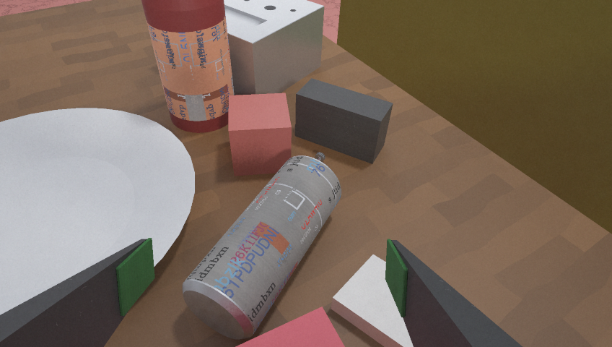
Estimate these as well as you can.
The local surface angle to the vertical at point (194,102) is 0 deg.
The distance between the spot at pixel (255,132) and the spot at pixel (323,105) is 7.3 cm.
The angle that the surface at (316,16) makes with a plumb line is 0 deg.
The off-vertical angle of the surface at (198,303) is 0 deg.
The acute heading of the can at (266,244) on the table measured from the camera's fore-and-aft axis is 26 deg.
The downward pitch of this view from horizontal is 44 deg.
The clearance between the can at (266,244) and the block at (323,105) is 7.0 cm.
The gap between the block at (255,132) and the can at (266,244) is 2.4 cm.
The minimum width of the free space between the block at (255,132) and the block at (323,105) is 1.0 cm.
